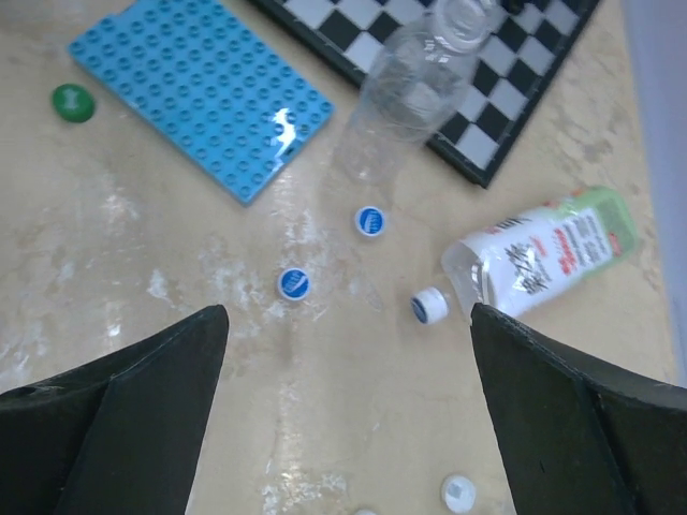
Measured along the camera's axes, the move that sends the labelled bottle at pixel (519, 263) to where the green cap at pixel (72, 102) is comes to 37 centimetres to the left, 13 centimetres up and 3 centimetres back.
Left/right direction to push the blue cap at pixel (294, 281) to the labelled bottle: right.
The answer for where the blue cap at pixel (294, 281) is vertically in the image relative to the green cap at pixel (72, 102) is down.
